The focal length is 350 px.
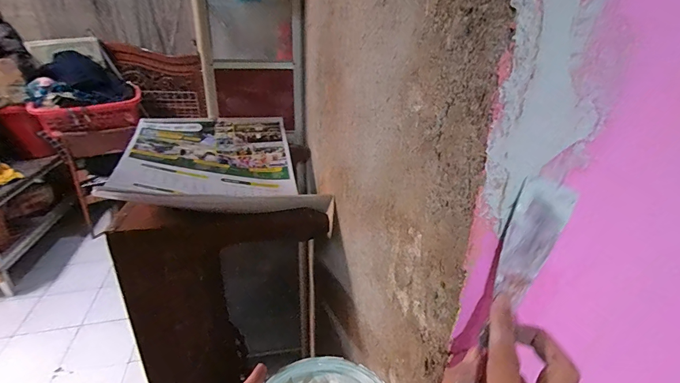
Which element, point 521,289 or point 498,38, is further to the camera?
point 521,289

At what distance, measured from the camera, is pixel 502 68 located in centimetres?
20.1

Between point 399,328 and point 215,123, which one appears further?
point 215,123

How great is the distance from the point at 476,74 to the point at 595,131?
3.43 inches

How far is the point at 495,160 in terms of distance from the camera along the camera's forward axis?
22.3 centimetres

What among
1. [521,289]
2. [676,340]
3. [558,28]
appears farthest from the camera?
[676,340]

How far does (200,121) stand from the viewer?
1.108 metres

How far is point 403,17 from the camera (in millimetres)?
334

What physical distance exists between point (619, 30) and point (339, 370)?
363 mm

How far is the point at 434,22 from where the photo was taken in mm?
271

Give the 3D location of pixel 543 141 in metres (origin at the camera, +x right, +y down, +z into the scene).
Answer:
(0.130, -0.032, 0.225)

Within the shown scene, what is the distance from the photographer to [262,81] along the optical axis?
1146 mm

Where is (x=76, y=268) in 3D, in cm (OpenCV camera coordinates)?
(-170.6, 49.8, 229.4)

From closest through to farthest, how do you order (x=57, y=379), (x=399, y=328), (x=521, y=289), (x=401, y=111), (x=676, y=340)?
(x=521, y=289)
(x=401, y=111)
(x=399, y=328)
(x=676, y=340)
(x=57, y=379)

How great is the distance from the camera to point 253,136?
1114mm

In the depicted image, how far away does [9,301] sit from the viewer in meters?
2.055

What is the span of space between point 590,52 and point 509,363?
19.4cm

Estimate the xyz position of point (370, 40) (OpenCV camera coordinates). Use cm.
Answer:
(3.8, -18.5, 43.3)

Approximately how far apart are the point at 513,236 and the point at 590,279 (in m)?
0.507

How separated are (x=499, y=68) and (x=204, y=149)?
0.951m

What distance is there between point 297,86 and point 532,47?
1022 mm

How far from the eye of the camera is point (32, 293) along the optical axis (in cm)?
212.5
